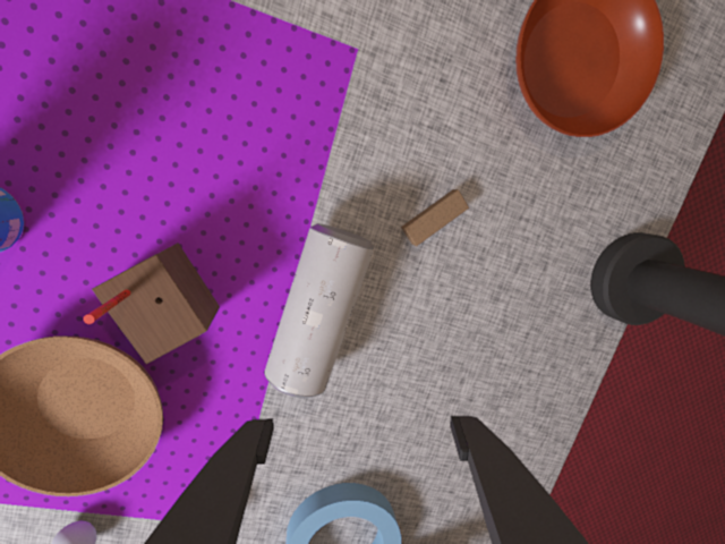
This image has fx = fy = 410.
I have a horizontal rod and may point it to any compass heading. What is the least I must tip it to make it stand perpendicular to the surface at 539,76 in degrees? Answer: 90
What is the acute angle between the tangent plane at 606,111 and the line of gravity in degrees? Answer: 45
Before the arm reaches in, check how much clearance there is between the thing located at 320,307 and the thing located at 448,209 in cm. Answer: 3
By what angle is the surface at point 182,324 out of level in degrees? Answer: 0
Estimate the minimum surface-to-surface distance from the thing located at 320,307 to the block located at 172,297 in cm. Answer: 5
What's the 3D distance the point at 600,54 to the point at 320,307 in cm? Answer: 32
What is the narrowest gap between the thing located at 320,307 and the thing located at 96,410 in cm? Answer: 8
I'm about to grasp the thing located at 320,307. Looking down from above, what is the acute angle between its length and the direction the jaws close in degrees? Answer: 70
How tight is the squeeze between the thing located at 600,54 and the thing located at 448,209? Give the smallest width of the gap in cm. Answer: 8
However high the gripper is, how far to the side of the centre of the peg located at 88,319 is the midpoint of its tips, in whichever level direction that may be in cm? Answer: 13
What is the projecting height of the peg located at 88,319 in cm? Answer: 5
